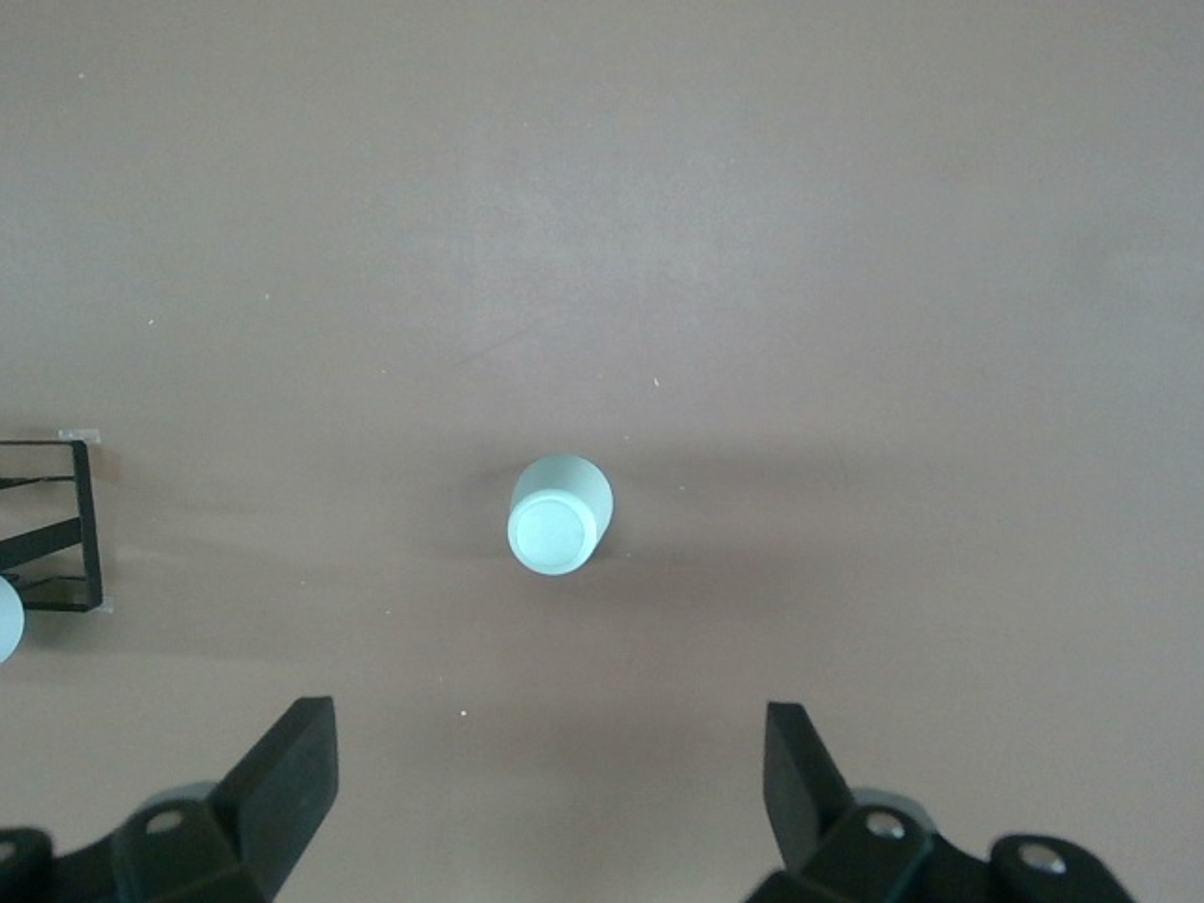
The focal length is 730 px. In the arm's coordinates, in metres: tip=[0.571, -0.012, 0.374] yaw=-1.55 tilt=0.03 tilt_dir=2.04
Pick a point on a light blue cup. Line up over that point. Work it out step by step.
Light blue cup: at (561, 503)
Going straight down, the gripper lands at: (602, 469)
Error right in the picture: about -0.023 m
Error up in the picture: about -0.009 m
Picture right, in the arm's axes = (cos(yaw), sin(yaw)) = (cos(-1.55), sin(-1.55)) = (0.021, -1.000)
Picture up, in the arm's axes = (-sin(yaw), cos(yaw)) = (1.000, 0.021)
Move = error right * picture right + error up * picture up = -0.023 * (0.021, -1.000) + (-0.009) * (1.000, 0.021) = (-0.009, 0.023) m
New position = tip + move = (0.571, -0.012) + (-0.009, 0.023) = (0.562, 0.011) m
Distance to move = sqrt((-0.009)^2 + 0.023^2) = 0.025 m
Already lined up (within 0.02 m)? 0.025 >= 0.02, so no
